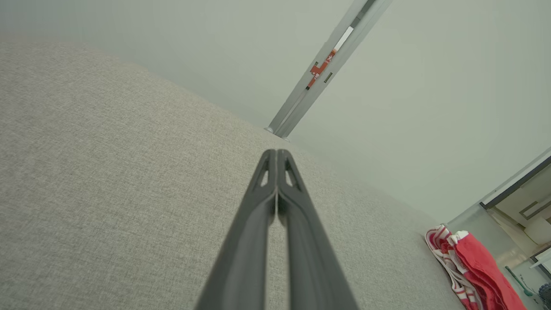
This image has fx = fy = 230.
Range to pixel (41, 302)? Measure in inches.
5.1
Out of pixel (104, 6) and pixel (21, 195), which one is the farther away?
pixel (104, 6)
What is the direct line distance between pixel (344, 116) and pixel (21, 195)? Measure in inches.
30.3
For pixel (45, 224) and pixel (257, 205), which is farther from the camera?
pixel (45, 224)
What's the distance to pixel (358, 82) from the camera position? Measure in inches.
28.2
I want to know how far pixel (104, 6) is from pixel (41, 302). Measure in inches.
28.4
What's the straight distance from pixel (358, 82) over to pixel (257, 205)? Measure in inches.
29.0
